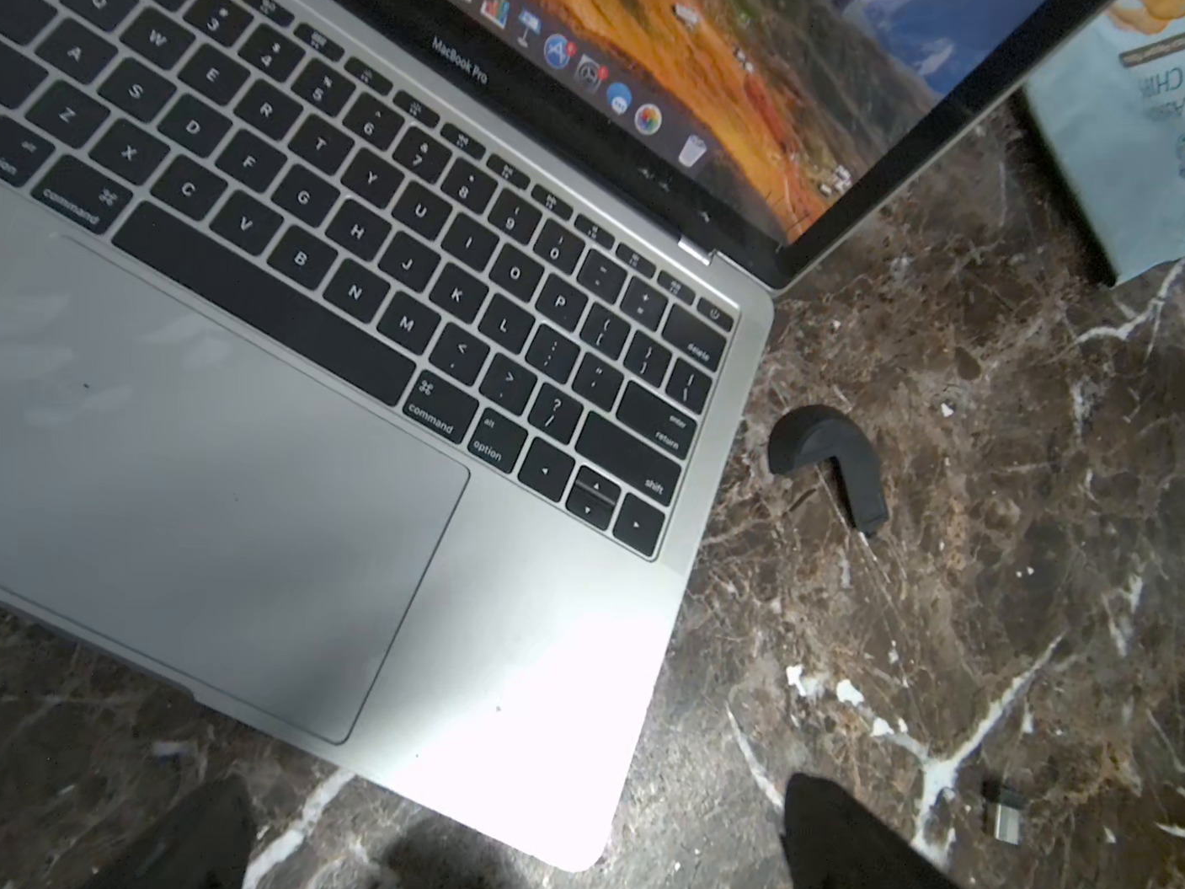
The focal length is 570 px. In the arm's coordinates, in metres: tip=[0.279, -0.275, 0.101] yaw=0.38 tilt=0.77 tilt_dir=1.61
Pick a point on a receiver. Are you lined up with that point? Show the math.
Receiver: at (1001, 813)
Where the gripper would land if lowered straight down: (436, 728)
Offset right in the picture: about 0.227 m
Offset up in the picture: about -0.041 m
Picture right, in the arm's axes = (cos(yaw), sin(yaw)) = (cos(0.38), sin(0.38)) = (0.929, 0.371)
Picture up, in the arm's axes = (-sin(yaw), cos(yaw)) = (-0.371, 0.929)
Move = offset right * picture right + offset up * picture up = 0.227 * (0.929, 0.371) + (-0.041) * (-0.371, 0.929) = (0.226, 0.046) m
Target = tip + move = (0.279, -0.275) + (0.226, 0.046) = (0.505, -0.229) m
Length of the move = sqrt(0.226^2 + 0.046^2) = 0.231 m
Lined up (within 0.02 m)? 0.231 >= 0.02, so no
